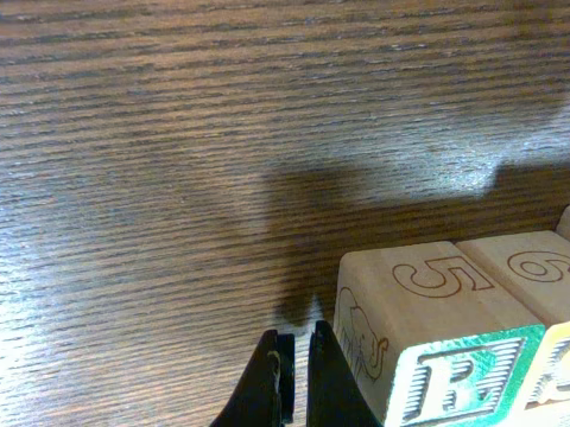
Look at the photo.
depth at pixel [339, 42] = 7.0 cm
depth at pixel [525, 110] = 8.5 cm
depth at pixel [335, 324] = 10.0 cm
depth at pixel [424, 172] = 8.7 cm
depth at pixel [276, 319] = 9.7 cm
